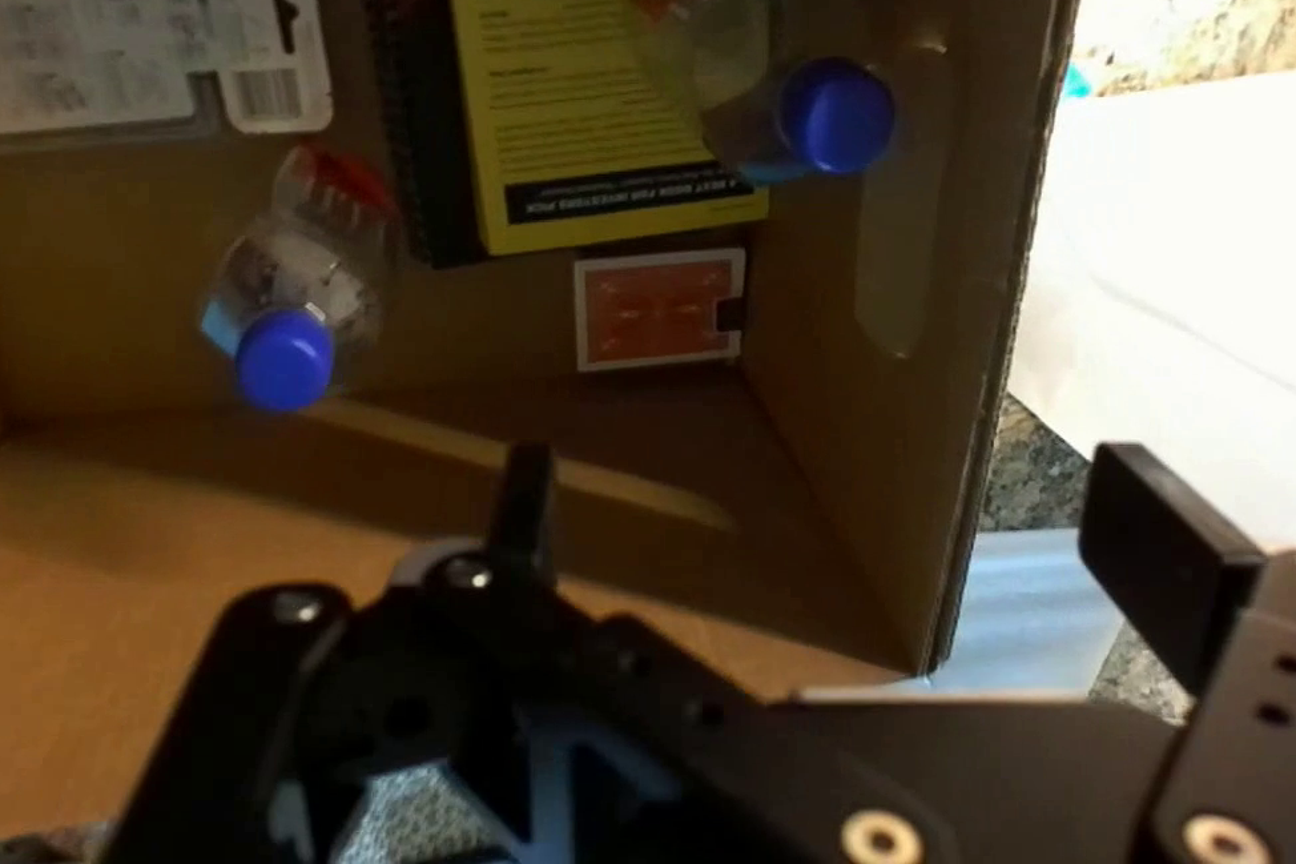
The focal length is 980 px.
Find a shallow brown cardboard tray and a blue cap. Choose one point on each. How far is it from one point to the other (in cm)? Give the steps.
Shallow brown cardboard tray: at (44, 502), depth ≈ 43.9 cm
Blue cap: at (286, 346), depth ≈ 32.1 cm
Offset across the image ≈ 16.6 cm
Depth offset = 43.9 - 32.1 = 11.8 cm
Total distance = √(offset across the image² + depth offset²) = √(16.6² + 11.8²) = 20.4 cm
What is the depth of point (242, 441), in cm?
48.5
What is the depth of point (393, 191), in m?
0.472
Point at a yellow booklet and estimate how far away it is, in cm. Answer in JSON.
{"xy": [594, 167], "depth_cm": 45.7}
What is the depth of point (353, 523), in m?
0.424
